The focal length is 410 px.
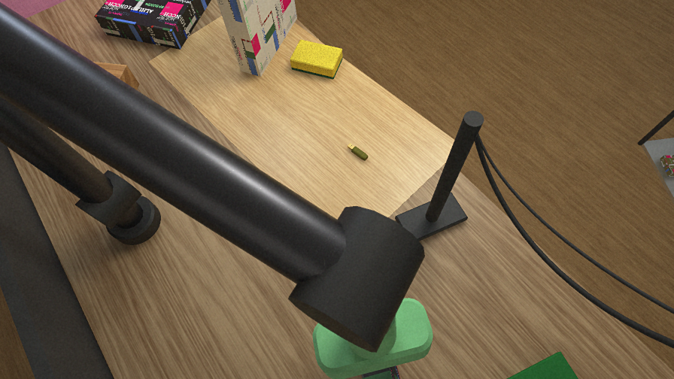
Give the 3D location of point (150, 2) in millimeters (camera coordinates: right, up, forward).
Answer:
(-424, 424, 928)

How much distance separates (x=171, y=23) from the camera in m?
0.894

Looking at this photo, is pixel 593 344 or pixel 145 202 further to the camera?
pixel 145 202

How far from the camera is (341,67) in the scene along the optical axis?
89.0 centimetres

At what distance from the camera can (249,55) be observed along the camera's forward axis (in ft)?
2.742

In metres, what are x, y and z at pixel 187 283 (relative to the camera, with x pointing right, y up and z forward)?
(-0.249, -0.156, 0.683)

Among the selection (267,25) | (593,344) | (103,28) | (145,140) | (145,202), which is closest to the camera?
(145,140)

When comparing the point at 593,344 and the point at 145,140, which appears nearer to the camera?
the point at 145,140

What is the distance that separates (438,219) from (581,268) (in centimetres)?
109.3

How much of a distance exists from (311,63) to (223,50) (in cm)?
22.1

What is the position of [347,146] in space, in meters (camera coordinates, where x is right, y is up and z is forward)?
(0.021, 0.083, 0.785)

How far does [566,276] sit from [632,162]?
162.6 cm

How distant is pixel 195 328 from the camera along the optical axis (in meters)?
0.649

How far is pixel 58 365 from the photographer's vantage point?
1.710ft

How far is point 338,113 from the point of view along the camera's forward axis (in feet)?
2.731

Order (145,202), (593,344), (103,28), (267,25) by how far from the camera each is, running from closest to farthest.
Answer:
(593,344)
(145,202)
(267,25)
(103,28)

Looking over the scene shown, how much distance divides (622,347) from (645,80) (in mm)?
1771

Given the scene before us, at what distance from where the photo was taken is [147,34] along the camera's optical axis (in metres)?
0.915

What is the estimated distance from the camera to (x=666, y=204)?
5.244 ft

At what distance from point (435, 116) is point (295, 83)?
1095 millimetres

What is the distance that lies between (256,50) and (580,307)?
74.2cm

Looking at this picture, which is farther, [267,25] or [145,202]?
[267,25]

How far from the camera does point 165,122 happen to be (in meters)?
0.246
